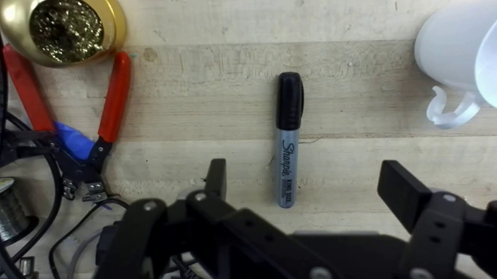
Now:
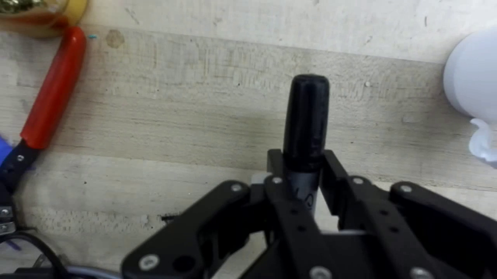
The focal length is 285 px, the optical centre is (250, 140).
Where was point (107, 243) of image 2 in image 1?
[168, 200]
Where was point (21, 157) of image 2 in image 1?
[101, 148]
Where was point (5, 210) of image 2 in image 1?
[98, 185]
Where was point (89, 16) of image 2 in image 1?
[129, 40]
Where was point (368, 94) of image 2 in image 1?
[351, 72]
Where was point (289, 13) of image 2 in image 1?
[281, 15]
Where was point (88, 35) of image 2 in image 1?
[130, 54]
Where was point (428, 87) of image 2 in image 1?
[402, 60]
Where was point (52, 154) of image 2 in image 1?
[120, 143]
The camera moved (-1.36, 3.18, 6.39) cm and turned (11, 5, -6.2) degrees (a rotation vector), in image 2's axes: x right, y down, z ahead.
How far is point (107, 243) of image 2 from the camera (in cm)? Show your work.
Match in image 1: (168, 200)
Lens distortion: small
Without the rotation = (168, 200) rotated by (-11, -5, 6.2) degrees = (125, 251)
Disparity in x = 125 - 107 = 18 px
Pixels from centre = 125 - 250 = -125 px
Depth = (focal length * move right - pixels from centre * move ahead) / disparity = (285 * (-1.36) - (-125) * 6.39) / 18 = (-387.6 - (-798.75)) / 18 = 411.15 / 18 = 22.8 cm
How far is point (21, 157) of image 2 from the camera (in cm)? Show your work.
Match in image 1: (101, 148)
Lens distortion: small
Without the rotation = (101, 148) rotated by (-11, -5, 6.2) degrees = (61, 187)
Disparity in x = 61 - 21 = 40 px
Pixels from centre = 61 - 250 = -189 px
Depth = (focal length * move right - pixels from centre * move ahead) / disparity = (285 * (-1.36) - (-189) * 6.39) / 40 = (-387.6 - (-1207.71)) / 40 = 820.11 / 40 = 20.5 cm
